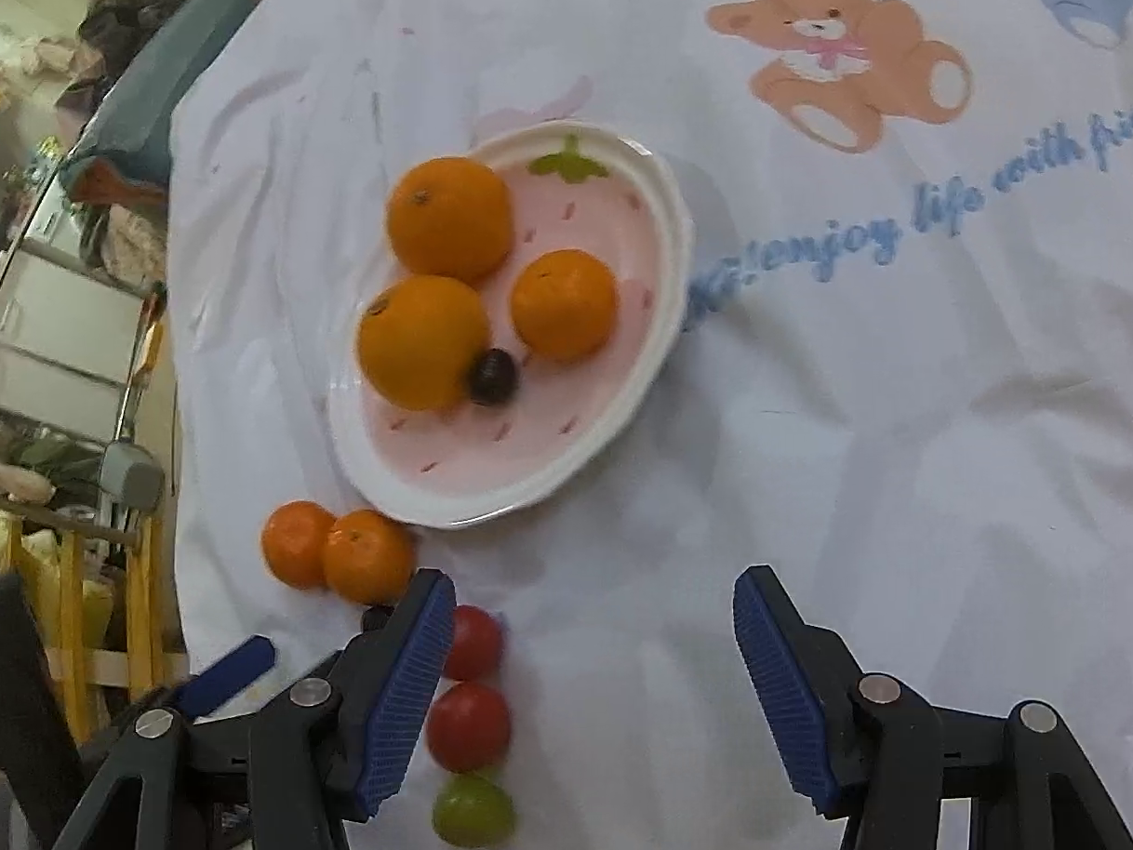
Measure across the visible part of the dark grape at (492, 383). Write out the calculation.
Physical size ≈ 2.4 cm
Endpoints: (482, 404), (507, 353)
Apparent size = sqrt((507 - 482)^2 + (404 - 353)^2) = 57 px
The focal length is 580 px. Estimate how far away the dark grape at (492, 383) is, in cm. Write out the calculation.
Distance = focal length * physical size / apparent size = 580 * 2.4 / 57 = 24.4 cm
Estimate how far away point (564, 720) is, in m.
0.19
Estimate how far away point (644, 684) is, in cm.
18.0
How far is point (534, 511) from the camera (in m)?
0.22
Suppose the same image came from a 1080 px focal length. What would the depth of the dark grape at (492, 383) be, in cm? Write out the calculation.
Distance = focal length * physical size / apparent size = 1080 * 2.4 / 57 = 45.5 cm
